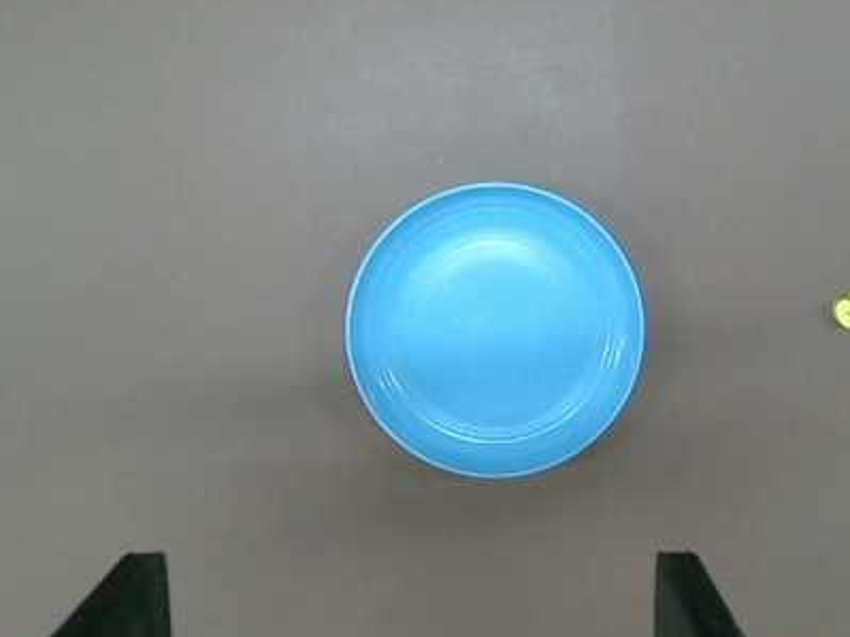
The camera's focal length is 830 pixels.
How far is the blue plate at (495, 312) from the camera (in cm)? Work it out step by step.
Actual size: about 19.6 cm
Opposite edges: (346, 330), (642, 330)
Size in the image = 642 - 346 = 296 px
Distance = focal length * actual size / size in the image = 830 * 19.6 / 296 = 55.0 cm
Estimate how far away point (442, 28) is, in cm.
55.7
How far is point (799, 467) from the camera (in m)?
0.577
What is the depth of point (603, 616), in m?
0.585
